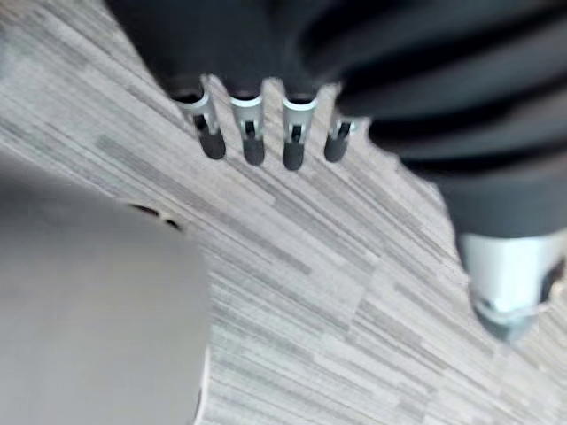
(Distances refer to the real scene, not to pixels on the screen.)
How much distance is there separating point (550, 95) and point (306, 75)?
0.284ft

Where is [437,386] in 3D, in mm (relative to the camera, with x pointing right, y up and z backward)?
(449, -501, -813)

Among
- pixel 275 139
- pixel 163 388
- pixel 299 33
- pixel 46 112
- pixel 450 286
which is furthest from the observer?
pixel 450 286

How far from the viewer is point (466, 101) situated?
0.094 m

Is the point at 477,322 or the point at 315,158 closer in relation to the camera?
the point at 315,158

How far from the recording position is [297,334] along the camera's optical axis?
2.148ft

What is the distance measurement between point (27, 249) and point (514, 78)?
184 millimetres

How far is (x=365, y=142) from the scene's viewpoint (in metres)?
0.804

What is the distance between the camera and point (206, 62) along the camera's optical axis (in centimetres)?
11.5

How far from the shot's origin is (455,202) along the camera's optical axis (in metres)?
0.141

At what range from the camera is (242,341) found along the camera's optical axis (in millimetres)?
601

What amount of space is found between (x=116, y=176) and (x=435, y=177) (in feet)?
1.946

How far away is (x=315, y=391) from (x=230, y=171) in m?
0.574

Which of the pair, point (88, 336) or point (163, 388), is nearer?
point (88, 336)

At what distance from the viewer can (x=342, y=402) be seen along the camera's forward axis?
0.682m

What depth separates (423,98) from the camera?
96 millimetres

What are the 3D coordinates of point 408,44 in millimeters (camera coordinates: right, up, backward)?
(39, 59, -88)

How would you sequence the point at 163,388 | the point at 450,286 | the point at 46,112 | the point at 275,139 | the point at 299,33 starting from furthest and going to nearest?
the point at 450,286 → the point at 275,139 → the point at 46,112 → the point at 163,388 → the point at 299,33

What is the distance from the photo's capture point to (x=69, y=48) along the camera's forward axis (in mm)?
533

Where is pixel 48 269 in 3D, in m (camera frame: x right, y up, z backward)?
(-0.095, -0.019, -0.106)

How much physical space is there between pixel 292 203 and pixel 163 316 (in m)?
0.557

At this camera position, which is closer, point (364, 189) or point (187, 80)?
point (187, 80)

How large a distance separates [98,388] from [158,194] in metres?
0.522
